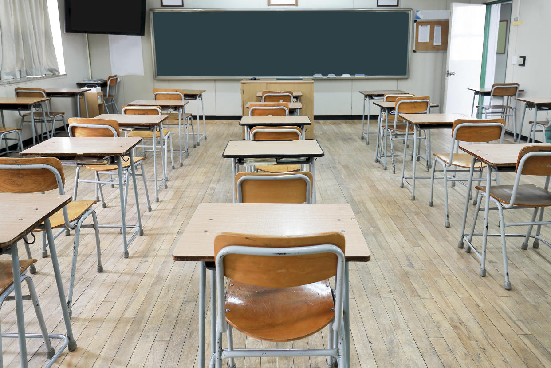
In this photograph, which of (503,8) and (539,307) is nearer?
(539,307)

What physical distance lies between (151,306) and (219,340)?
1139 mm

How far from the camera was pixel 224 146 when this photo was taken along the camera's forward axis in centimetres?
713

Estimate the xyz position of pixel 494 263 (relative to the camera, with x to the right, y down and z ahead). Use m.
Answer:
(1.52, 0.55, 3.16)

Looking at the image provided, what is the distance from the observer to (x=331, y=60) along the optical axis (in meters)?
9.45

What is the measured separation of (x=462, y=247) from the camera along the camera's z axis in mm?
3418

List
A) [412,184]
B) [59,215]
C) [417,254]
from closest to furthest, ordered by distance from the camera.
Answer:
1. [59,215]
2. [417,254]
3. [412,184]

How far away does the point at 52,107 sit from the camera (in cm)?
819

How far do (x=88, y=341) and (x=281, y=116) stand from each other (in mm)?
2978

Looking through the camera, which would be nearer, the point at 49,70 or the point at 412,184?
the point at 412,184

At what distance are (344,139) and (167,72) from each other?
4.22 metres

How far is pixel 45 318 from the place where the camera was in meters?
2.52

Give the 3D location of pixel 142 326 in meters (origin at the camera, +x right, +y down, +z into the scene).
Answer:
(-0.71, 0.76, 2.45)

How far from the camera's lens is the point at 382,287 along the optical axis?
2844mm

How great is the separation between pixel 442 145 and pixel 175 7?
5.90 meters

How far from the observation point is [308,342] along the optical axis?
2.32 metres

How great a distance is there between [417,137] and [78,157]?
378 cm

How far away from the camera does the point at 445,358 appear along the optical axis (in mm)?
2170

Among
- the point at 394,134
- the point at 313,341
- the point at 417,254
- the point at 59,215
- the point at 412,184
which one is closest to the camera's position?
the point at 313,341

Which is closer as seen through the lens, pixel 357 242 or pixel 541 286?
pixel 357 242

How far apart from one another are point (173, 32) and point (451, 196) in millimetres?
6890

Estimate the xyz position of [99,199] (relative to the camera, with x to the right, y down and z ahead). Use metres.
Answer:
(-1.76, 0.16, 4.56)

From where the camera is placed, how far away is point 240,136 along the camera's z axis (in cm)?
799
